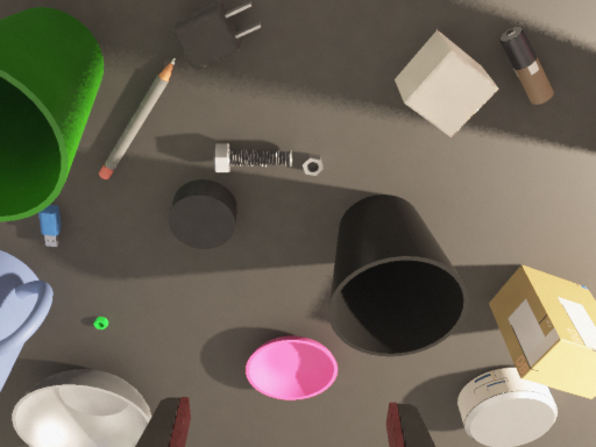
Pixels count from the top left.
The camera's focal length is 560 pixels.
The cap @ (203, 214) or the surface at (459, 62): which one is nearer the camera?
=> The surface at (459, 62)
The pen @ (136, 121) or the cup @ (62, 92): which one is nearer the camera?
=> The cup
The bolt @ (246, 157) or the block @ (445, 84): which one is nearer the camera?
=> The block
The nut @ (314, 169) or the surface at (282, 348): which one is nearer the camera?
=> The nut @ (314, 169)
The surface at (371, 13) or the surface at (589, 439): which one is nearer the camera?
=> The surface at (371, 13)
